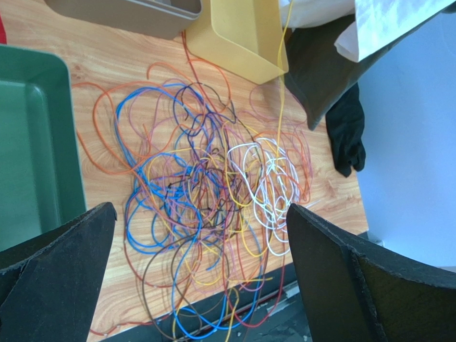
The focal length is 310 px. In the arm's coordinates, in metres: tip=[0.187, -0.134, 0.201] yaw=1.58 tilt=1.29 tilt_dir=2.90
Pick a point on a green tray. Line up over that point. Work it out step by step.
Green tray: pixel (4, 81)
Going straight down, the gripper lands at: (63, 240)
Gap right in the image ~ -0.076 m
Gap up in the image ~ 0.136 m
Image right, in the arm's axes = (cos(yaw), sin(yaw)) = (cos(1.58), sin(1.58)) = (-0.009, 1.000)
Image up, in the arm's axes = (-sin(yaw), cos(yaw)) = (-1.000, -0.009)
Move = gap right * image right + gap up * image up = -0.076 * (-0.009, 1.000) + 0.136 * (-1.000, -0.009) = (-0.135, -0.077) m
Goal = tip + move = (0.187, -0.134) + (-0.135, -0.077) = (0.052, -0.211) m
Distance to move = sqrt((-0.135)**2 + (-0.077)**2) = 0.155 m
Lined up before moving (within 0.02 m)? 0.155 >= 0.02, so no
